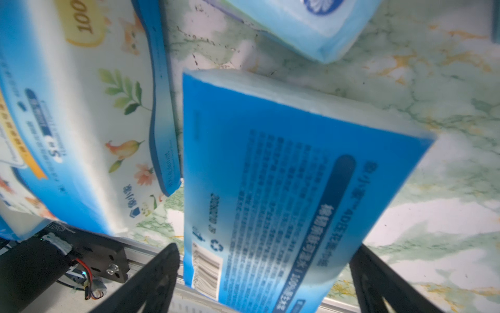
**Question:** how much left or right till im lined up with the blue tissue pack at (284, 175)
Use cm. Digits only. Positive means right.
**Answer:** 0.8

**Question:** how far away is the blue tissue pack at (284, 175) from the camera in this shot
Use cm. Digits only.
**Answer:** 6.3

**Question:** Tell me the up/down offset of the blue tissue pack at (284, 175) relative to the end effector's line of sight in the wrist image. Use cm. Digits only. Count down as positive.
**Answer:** -5.3

